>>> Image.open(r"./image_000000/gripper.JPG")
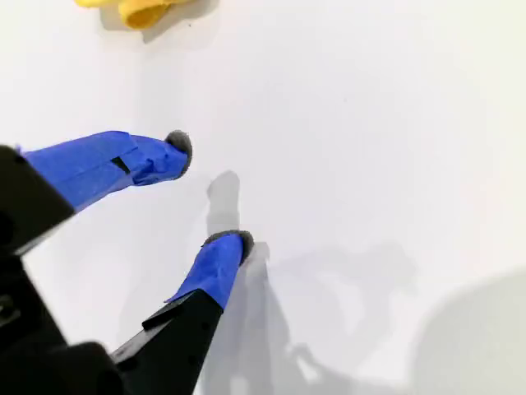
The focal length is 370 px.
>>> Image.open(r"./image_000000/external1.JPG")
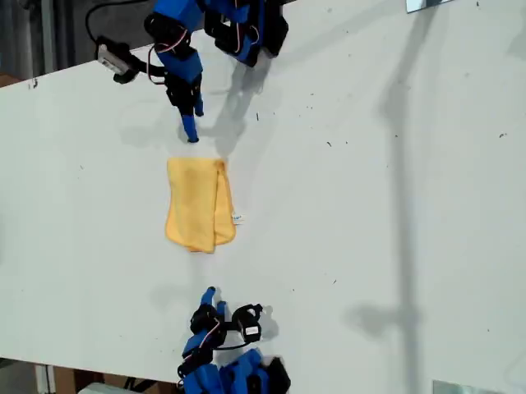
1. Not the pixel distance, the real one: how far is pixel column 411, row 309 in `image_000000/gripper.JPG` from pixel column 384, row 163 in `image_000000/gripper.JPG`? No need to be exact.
Roughly 0.05 m
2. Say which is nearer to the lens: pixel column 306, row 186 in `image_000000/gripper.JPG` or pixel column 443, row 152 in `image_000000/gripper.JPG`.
Pixel column 443, row 152 in `image_000000/gripper.JPG`
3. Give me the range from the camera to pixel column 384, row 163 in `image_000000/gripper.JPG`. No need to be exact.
Roughly 0.13 m
